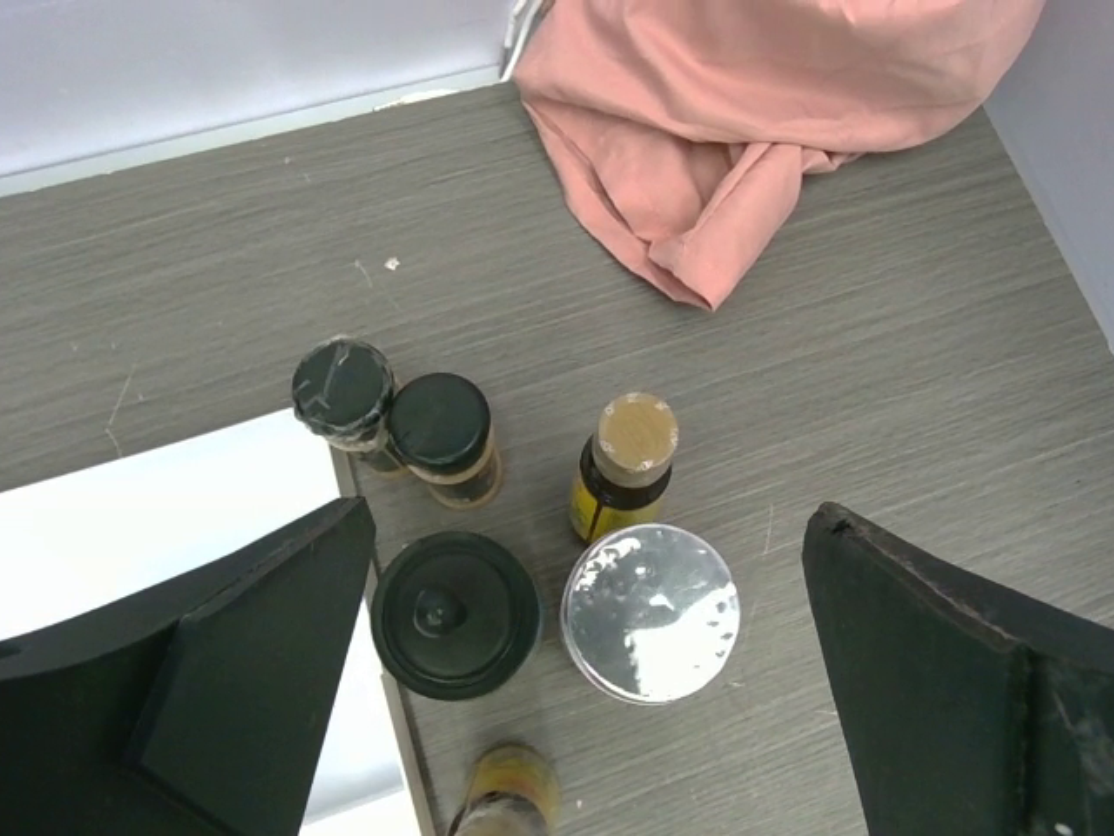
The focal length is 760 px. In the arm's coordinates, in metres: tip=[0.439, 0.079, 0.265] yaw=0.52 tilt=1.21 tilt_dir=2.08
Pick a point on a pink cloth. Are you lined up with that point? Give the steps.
Pink cloth: at (698, 100)
Where the gripper would land if it went straight down: (574, 585)
Error right in the image ≈ 0.065 m
Error up in the image ≈ 0.263 m
Image right, in the arm's axes = (cos(yaw), sin(yaw)) = (cos(0.52), sin(0.52)) = (0.868, 0.497)
Image up, in the arm's axes = (-sin(yaw), cos(yaw)) = (-0.497, 0.868)
Move = error right · image right + error up · image up = 0.065 · (0.868, 0.497) + 0.263 · (-0.497, 0.868) = (-0.074, 0.261) m
Goal = tip + move = (0.439, 0.079) + (-0.074, 0.261) = (0.365, 0.340) m
Distance to move = √((-0.074)² + 0.261²) = 0.271 m
Lined up (within 0.02 m)? 0.271 ≥ 0.02, so no
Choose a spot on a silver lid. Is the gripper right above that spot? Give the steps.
Silver lid: at (651, 613)
Where the gripper would land if it went straight down: (574, 585)
Error right in the image ≈ 0.024 m
Error up in the image ≈ -0.009 m
Image right, in the arm's axes = (cos(yaw), sin(yaw)) = (cos(0.52), sin(0.52)) = (0.868, 0.497)
Image up, in the arm's axes = (-sin(yaw), cos(yaw)) = (-0.497, 0.868)
Move = error right · image right + error up · image up = 0.024 · (0.868, 0.497) + (-0.009) · (-0.497, 0.868) = (0.025, 0.004) m
Goal = tip + move = (0.439, 0.079) + (0.025, 0.004) = (0.464, 0.083) m
Distance to move = √(0.025² + 0.004²) = 0.025 m
Lined up (within 0.02 m)? 0.025 ≥ 0.02, so no
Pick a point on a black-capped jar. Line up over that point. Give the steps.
Black-capped jar: at (442, 434)
Where the gripper would land if it went straight down: (574, 585)
Error right in the image ≈ -0.053 m
Error up in the image ≈ 0.065 m
Image right, in the arm's axes = (cos(yaw), sin(yaw)) = (cos(0.52), sin(0.52)) = (0.868, 0.497)
Image up, in the arm's axes = (-sin(yaw), cos(yaw)) = (-0.497, 0.868)
Move = error right · image right + error up · image up = -0.053 · (0.868, 0.497) + 0.065 · (-0.497, 0.868) = (-0.078, 0.030) m
Goal = tip + move = (0.439, 0.079) + (-0.078, 0.030) = (0.361, 0.109) m
Distance to move = √((-0.078)² + 0.030²) = 0.084 m
Lined up before moving (within 0.02 m)? 0.084 ≥ 0.02, so no
